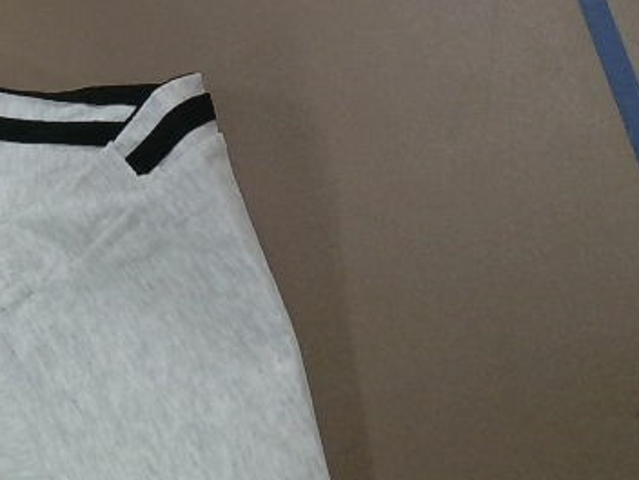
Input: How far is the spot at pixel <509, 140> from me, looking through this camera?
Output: 337 mm
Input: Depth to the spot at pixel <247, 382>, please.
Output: 321 mm
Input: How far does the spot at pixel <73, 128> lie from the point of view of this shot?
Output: 374 mm
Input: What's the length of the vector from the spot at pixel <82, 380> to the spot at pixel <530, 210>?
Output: 191 mm
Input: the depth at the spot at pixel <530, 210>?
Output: 328 mm
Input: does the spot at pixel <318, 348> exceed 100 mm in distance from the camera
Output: yes
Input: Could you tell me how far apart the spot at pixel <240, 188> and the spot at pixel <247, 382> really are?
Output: 84 mm
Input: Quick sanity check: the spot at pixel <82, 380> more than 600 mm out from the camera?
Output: no
